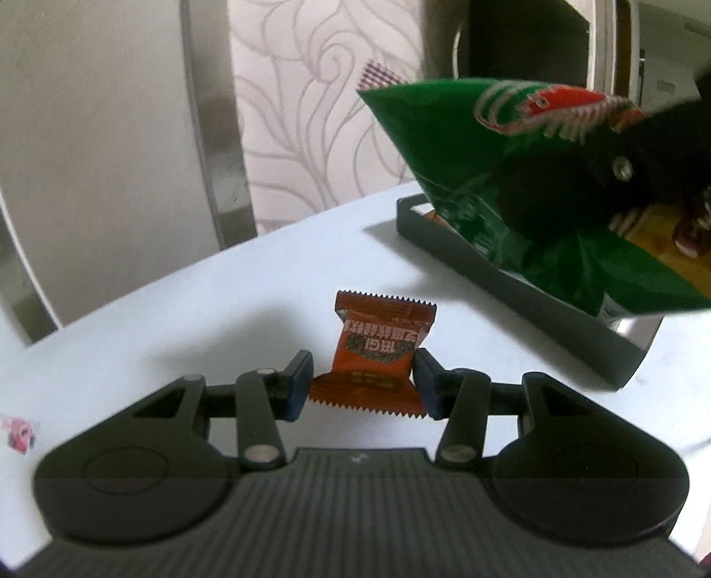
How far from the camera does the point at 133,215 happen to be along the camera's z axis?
0.344 m

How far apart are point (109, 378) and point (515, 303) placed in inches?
13.93

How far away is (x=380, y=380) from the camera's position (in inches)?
5.48

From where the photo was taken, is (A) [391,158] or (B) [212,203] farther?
(A) [391,158]

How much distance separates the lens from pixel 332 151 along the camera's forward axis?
1.791 ft

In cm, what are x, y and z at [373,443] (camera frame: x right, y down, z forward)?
(1.0, 9.2, 18.4)

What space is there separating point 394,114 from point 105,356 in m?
0.302

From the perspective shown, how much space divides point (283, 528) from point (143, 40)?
0.439 meters

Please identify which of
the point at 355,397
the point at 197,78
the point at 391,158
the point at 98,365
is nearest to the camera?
the point at 355,397

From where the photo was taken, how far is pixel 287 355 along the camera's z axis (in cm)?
24.4

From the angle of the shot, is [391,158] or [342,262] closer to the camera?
[342,262]

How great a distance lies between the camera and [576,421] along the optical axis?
0.063 metres

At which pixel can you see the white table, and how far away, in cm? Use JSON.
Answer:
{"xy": [175, 322], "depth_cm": 27.4}

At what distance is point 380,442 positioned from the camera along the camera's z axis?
18.4cm

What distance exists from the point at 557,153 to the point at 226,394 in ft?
0.376

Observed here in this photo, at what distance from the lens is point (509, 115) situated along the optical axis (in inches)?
2.84

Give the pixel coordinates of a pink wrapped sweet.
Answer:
[17, 433]

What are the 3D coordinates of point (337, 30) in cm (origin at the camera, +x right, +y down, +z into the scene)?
(-3.1, -41.9, 42.5)

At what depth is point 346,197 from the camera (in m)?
0.615

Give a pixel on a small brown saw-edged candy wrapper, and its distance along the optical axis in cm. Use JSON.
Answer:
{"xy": [378, 354], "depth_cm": 14.3}
